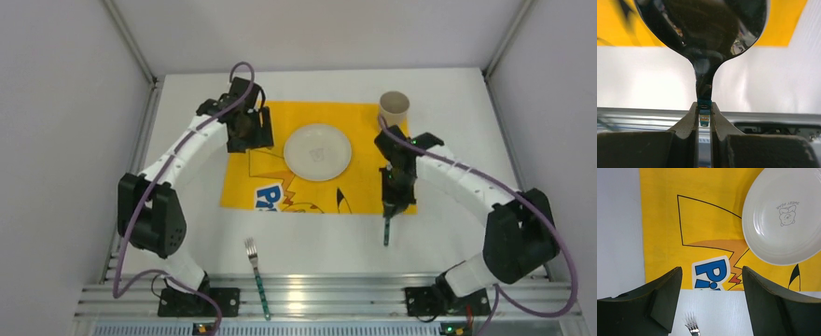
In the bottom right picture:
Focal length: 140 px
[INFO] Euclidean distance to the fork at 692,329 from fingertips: 0.277 m.
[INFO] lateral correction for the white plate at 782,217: Right.
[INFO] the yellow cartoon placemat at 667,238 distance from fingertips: 0.142 m.
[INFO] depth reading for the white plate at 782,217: 0.262 m.
